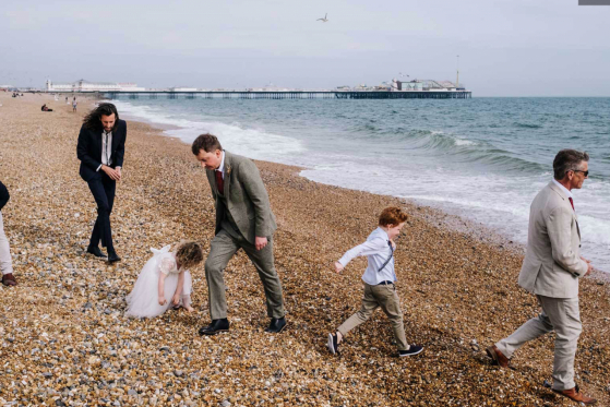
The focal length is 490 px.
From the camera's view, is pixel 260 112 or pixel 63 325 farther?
pixel 260 112

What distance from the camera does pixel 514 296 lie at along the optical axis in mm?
6866

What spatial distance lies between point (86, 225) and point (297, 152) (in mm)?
15945

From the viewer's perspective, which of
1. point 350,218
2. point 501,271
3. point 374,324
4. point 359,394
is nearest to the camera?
point 359,394

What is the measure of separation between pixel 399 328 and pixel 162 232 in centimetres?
441

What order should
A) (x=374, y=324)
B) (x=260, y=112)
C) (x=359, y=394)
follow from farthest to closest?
(x=260, y=112) > (x=374, y=324) > (x=359, y=394)

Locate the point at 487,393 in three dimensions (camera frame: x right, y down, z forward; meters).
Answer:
(1.47, 1.53, 4.10)

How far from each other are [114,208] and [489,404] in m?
6.66

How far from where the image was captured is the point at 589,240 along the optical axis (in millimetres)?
9751

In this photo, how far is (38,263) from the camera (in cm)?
575

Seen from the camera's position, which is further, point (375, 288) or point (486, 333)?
point (486, 333)

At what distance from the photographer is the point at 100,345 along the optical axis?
4.17 m

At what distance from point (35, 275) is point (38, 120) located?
26487 millimetres

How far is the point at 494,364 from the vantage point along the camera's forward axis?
4527 mm

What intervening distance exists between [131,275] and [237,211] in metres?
2.21

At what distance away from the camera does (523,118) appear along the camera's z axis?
184ft

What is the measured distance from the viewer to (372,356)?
15.2 feet

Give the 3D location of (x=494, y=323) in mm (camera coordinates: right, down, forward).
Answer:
(2233, 1413, 5971)

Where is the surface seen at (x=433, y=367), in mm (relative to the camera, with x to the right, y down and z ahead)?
(1142, 1457, 4488)

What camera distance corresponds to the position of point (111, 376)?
375 centimetres

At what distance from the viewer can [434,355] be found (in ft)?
15.4

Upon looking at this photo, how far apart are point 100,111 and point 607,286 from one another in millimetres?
7425

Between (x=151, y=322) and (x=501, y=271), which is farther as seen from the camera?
(x=501, y=271)
